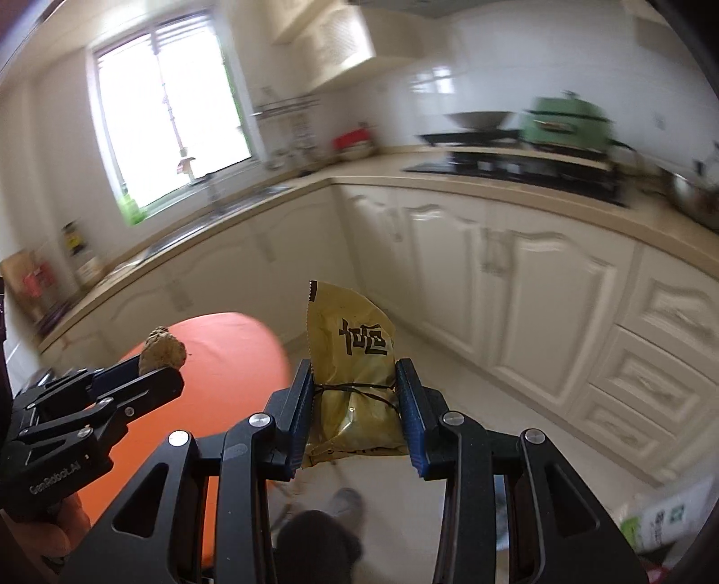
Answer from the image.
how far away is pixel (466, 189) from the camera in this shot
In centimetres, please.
65.4 cm
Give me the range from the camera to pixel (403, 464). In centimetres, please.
81.3 cm
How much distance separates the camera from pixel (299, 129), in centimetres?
148.0 cm
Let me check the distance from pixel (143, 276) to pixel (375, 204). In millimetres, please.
991 mm
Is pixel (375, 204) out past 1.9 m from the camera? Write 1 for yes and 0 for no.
0
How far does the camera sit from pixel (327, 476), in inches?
32.8 in
